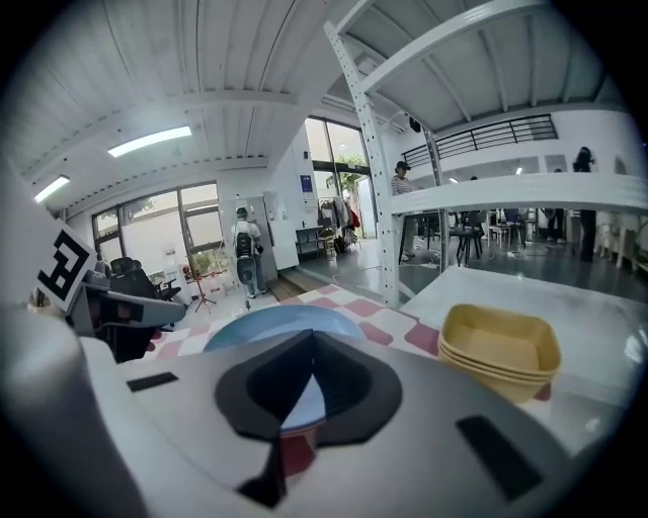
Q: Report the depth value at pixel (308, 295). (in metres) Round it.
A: 0.5 m
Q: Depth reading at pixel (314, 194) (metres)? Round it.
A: 3.9 m
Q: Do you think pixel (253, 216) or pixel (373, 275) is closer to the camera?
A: pixel (373, 275)
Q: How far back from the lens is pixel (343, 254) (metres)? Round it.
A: 3.7 m
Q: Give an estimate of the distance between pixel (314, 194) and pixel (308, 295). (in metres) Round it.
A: 3.8 m
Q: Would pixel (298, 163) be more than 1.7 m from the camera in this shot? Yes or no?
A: yes
